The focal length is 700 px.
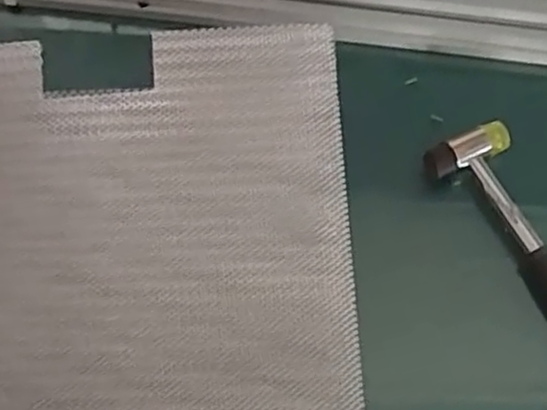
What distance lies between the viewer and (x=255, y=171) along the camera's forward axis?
467 mm

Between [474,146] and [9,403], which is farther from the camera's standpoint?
[474,146]

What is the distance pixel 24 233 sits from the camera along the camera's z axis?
18.61 inches

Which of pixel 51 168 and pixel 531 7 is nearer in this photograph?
pixel 51 168

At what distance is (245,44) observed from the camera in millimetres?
481

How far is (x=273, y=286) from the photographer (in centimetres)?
44.8

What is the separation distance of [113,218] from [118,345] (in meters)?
0.083

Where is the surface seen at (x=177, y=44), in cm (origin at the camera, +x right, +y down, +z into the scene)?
(-6.4, -10.7, 48.7)

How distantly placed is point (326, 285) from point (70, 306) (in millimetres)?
166

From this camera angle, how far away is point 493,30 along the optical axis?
1.808 feet

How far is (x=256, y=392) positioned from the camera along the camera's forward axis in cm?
43.3

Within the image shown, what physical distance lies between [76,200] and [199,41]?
0.135 metres

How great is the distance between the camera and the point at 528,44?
547 mm

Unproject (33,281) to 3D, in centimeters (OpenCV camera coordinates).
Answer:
(-15.6, 5.1, 46.3)

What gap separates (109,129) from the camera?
0.481 metres

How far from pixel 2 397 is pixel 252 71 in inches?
10.45

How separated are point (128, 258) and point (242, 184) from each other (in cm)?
8.8

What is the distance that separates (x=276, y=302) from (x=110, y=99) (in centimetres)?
17.8

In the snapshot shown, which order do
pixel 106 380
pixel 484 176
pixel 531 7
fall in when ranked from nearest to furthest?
pixel 106 380 < pixel 484 176 < pixel 531 7

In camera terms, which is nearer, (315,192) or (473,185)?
(315,192)

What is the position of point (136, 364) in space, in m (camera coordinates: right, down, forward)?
(-0.087, 0.102, 0.442)

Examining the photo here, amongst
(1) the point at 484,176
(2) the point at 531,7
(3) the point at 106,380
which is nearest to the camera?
(3) the point at 106,380

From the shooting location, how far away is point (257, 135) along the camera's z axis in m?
0.470
